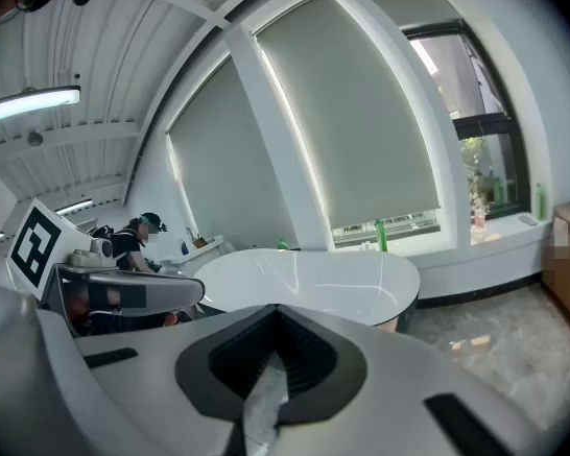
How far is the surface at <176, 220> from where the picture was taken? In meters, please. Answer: 1.952 meters
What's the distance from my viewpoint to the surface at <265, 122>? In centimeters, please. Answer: 97.5 centimeters
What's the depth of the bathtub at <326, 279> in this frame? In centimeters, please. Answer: 102.0 centimeters
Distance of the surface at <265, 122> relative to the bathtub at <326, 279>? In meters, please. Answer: 1.153 meters
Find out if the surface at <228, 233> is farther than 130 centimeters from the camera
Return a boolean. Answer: true
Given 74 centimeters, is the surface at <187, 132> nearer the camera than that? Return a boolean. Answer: false
